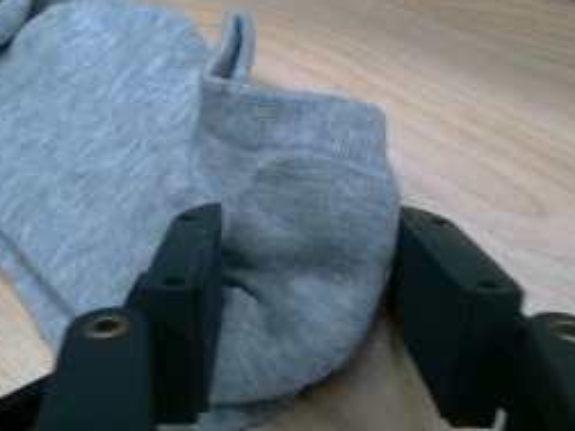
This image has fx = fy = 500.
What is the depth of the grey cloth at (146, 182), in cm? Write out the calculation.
Physical size ~ 8.3 cm
Endpoints: (41, 326), (252, 40)
Size in the image = sqrt((252 - 41)**2 + (326 - 40)**2) = 355 px
Distance from the camera = focal length * physical size / size in the image = 500 * 8.3 / 355 = 11.7 cm
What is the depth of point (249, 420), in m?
0.10
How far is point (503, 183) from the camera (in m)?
0.12
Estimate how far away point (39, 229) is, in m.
0.11
